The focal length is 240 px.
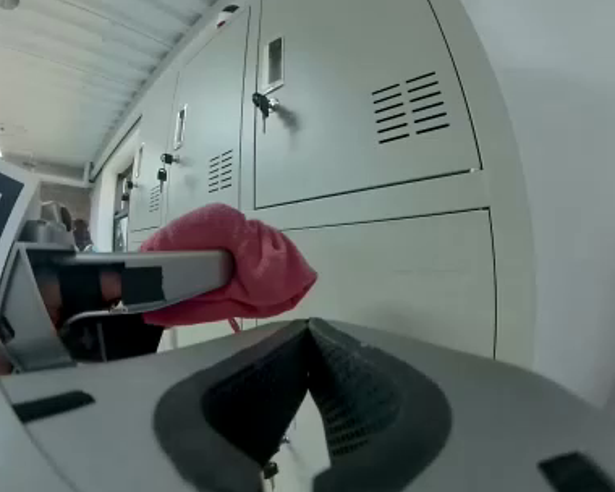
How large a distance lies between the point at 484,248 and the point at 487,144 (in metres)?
0.084

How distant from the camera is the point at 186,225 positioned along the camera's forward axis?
0.163 m

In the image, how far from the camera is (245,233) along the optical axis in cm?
17.2

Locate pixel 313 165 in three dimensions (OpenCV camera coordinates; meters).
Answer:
(0.006, -0.090, 0.263)

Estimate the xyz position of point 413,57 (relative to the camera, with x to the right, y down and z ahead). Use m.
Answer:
(0.107, -0.184, 0.187)

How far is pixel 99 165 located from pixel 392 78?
190.37 inches

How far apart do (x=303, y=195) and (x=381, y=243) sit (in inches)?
4.13

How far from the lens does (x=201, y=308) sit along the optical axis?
0.539 ft

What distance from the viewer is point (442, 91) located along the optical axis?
0.577 feet

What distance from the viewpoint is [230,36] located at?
0.371 metres

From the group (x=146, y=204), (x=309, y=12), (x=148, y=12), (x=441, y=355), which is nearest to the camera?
(x=441, y=355)

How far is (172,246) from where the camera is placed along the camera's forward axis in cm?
15.7

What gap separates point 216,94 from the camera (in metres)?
0.387

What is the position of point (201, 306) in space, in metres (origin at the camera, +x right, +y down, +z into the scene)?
(-0.073, 0.044, 0.164)

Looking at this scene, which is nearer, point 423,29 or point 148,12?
point 423,29

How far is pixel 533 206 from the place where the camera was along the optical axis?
0.476 ft

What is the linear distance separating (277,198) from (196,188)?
209mm

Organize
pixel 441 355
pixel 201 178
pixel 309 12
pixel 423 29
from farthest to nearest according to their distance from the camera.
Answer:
pixel 201 178, pixel 309 12, pixel 423 29, pixel 441 355

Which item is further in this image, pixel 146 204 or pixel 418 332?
pixel 146 204

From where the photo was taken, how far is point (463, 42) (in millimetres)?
156

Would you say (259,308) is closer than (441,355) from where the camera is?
No

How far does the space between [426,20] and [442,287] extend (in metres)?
0.266

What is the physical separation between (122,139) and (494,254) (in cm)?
371.0
